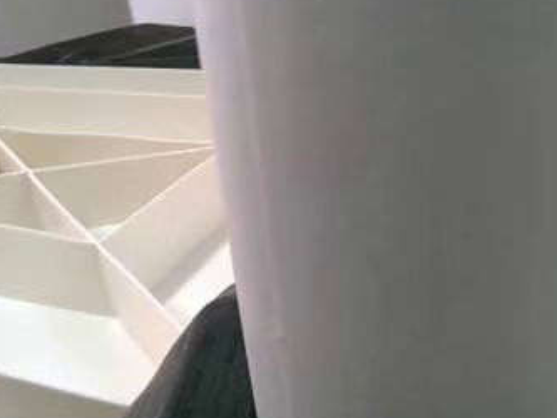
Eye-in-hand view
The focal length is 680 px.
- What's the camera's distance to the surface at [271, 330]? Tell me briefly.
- Looks like 5.7 cm.
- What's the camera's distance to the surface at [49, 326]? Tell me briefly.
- Looks like 23.4 cm.
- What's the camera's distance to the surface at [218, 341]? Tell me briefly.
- Looks like 6.8 cm.
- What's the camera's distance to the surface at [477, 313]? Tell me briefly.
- Looks like 4.9 cm.
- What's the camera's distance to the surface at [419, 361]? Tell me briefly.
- Looks like 5.1 cm.
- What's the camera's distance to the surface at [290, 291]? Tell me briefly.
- Looks like 5.4 cm.
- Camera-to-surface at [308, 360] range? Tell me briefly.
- Close to 5.5 cm.
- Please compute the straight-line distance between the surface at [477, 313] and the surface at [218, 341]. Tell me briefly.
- I'd say 2.9 cm.
